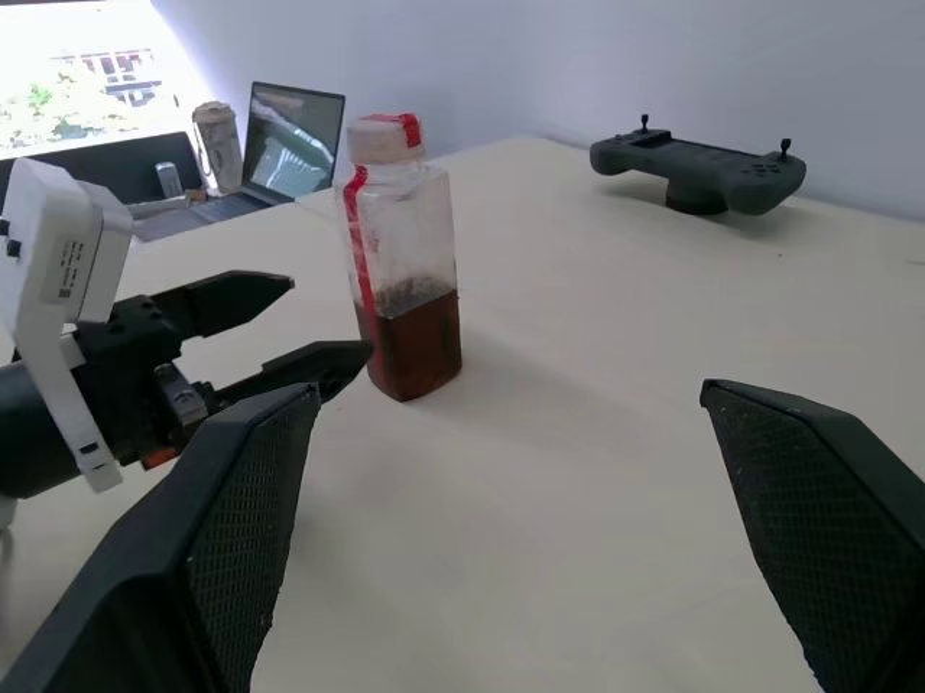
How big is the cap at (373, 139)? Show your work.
True size ≈ 3.9 cm
Endpoints: (347, 139), (422, 139)
Size in pixels = 422 - 347 = 75 px
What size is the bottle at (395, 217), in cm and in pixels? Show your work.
True size ≈ 16.3 cm
Endpoints: (386, 116), (412, 399)
Size in pixels = sqrt((412 - 386)^2 + (399 - 116)^2) = 284 px
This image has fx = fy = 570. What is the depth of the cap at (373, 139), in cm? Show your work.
Depth = focal length * true size / size in pixels = 570 * 3.9 / 75 = 29.6 cm
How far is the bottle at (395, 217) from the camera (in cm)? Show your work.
Depth = focal length * true size / size in pixels = 570 * 16.3 / 284 = 32.7 cm
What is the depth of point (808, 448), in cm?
7.4
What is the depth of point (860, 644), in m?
0.06
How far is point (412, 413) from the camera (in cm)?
34.3
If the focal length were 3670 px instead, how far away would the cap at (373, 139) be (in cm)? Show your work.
Depth = focal length * true size / size in pixels = 3670 * 3.9 / 75 = 190.8 cm
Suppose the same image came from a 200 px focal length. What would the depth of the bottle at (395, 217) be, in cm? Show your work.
Depth = focal length * true size / size in pixels = 200 * 16.3 / 284 = 11.5 cm
